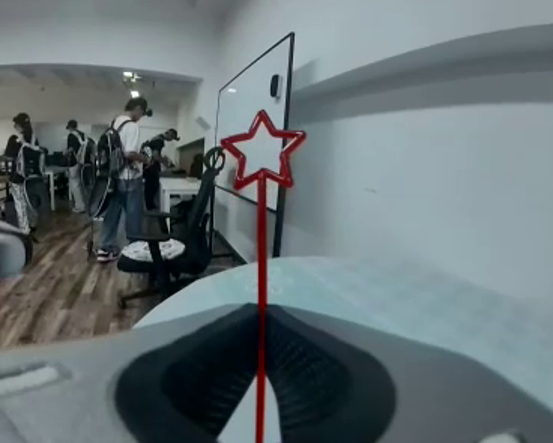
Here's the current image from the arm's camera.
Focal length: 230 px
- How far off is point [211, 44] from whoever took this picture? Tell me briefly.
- Maybe 2.53 metres.
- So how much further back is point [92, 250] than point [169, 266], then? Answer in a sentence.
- Point [92, 250] sits 0.86 metres further back.
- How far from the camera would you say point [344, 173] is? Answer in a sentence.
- I'd say 1.13 metres.
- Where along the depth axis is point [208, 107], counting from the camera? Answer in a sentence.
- The camera is 2.72 metres from point [208, 107].
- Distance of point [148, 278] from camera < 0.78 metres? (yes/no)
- No.
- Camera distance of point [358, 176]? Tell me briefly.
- Maybe 1.06 metres.
